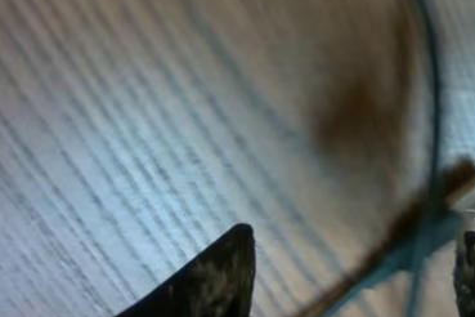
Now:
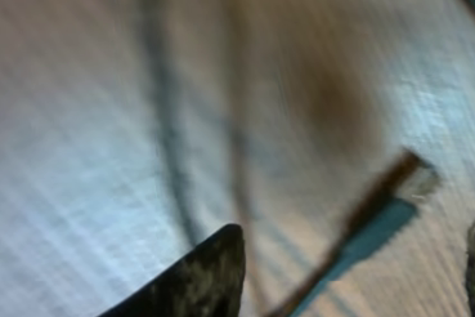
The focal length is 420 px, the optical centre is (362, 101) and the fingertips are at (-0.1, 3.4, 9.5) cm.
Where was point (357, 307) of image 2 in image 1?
out of view
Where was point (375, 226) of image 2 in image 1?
[420, 237]
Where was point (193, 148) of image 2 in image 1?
[238, 138]
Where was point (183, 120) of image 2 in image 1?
[230, 107]
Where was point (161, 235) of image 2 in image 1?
[195, 225]
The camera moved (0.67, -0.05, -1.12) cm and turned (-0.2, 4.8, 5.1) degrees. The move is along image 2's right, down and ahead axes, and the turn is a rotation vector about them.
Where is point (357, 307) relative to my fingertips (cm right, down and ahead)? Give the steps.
In image 1: out of view, so can't triangulate
Estimated depth ≈ 15.1 cm
Right of the camera = (x - centre x) × depth / focal length = (357 - 362) × 15.1 / 420 = -0.2 cm
Down from the camera = (y - centre y) × depth / focal length = (307 - 101) × 15.1 / 420 = 7.4 cm
Offset = (right, down, depth) - fingertips = (-0.2, 7.4, 15.1) - (-0.1, 3.4, 9.5) = (-0.1, 4.0, 5.6) cm
Between the fingers? no
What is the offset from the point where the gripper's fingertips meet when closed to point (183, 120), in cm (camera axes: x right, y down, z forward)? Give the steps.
In image 1: (230, 107)
Lens distortion: small
With the camera's turn undone = (230, 107) rotated by (0.2, -4.8, -5.1) degrees = (191, 119)
Disparity in x = 191 - 183 = 8 px, too small to triangulate
Estimated depth ≈ 12.6 cm
Right of the camera = (x - centre x) × depth / focal length = (183 - 362) × 12.6 / 420 = -5.4 cm
Down from the camera = (y - centre y) × depth / focal length = (120 - 101) × 12.6 / 420 = 0.6 cm
Offset = (right, down, depth) - fingertips = (-5.4, 0.6, 12.6) - (-0.1, 3.4, 9.5) = (-5.3, -2.8, 3.1) cm
Between the fingers? no
